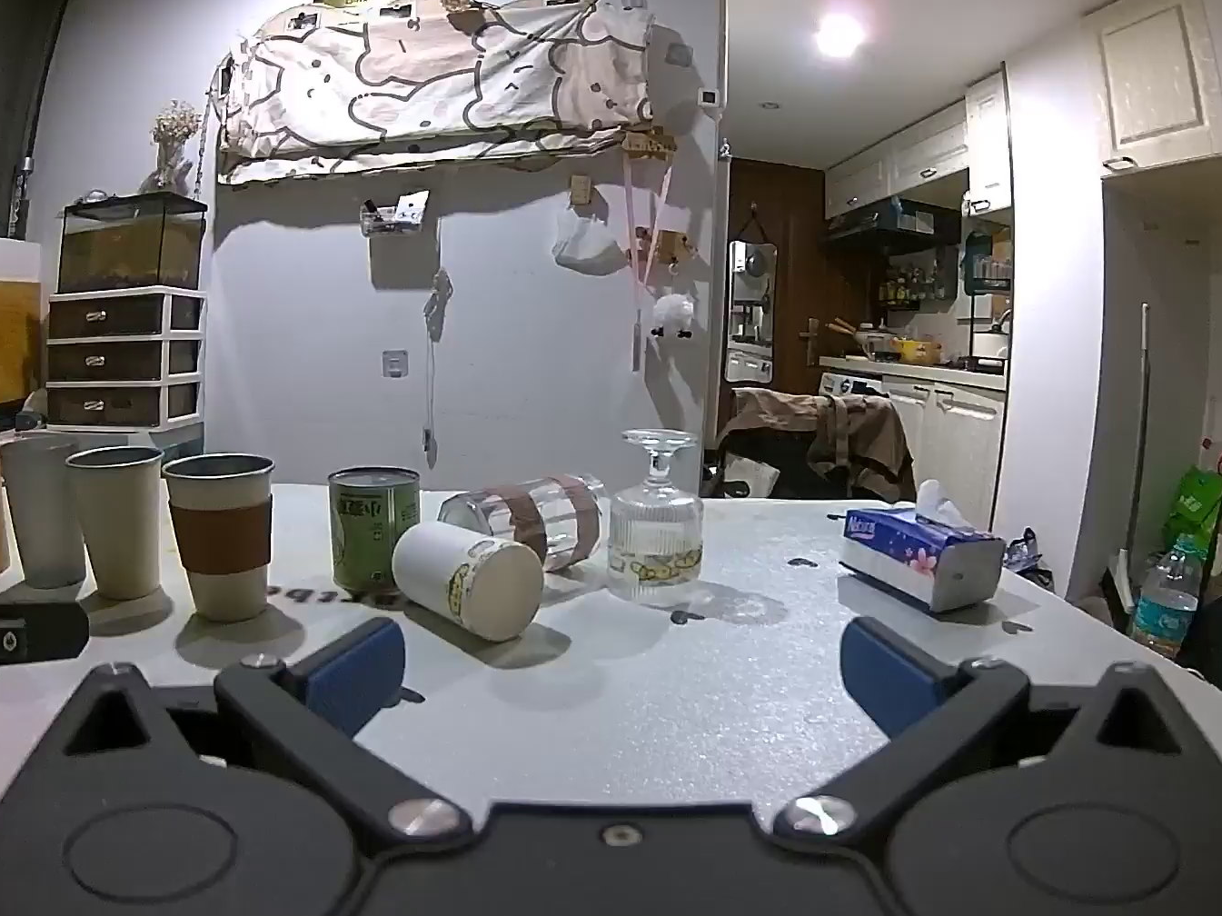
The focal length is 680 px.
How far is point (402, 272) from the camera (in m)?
1.32
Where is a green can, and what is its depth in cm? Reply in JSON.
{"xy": [373, 503], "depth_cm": 47.0}
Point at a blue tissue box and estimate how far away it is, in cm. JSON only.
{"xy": [948, 569], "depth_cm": 46.7}
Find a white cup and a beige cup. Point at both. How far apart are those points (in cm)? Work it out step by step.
White cup: pixel (484, 581), depth ≈ 40.1 cm
Beige cup: pixel (222, 491), depth ≈ 37.3 cm
Offset across the image ≈ 17.8 cm
Depth offset = 40.1 - 37.3 = 2.8 cm
Distance = √(offset across the image² + depth offset²) = √(17.8² + 2.8²) = 18.0 cm
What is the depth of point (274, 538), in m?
0.58
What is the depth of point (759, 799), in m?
0.27
